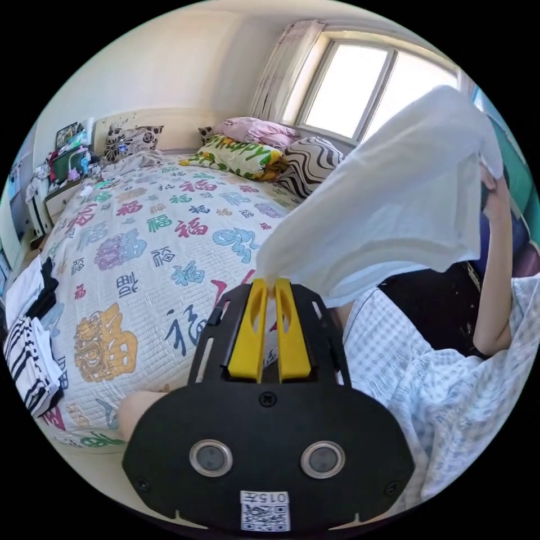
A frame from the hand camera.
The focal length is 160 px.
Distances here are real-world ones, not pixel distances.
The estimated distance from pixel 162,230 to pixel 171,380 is 0.50m.
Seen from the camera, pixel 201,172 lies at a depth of 1.05m.
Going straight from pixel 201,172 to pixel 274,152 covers 0.63m.
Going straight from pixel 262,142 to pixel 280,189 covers 0.55m.
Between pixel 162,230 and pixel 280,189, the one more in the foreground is pixel 162,230.
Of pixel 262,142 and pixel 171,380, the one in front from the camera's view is pixel 171,380.
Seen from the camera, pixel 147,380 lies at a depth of 0.22m.
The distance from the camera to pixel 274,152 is 1.09m.
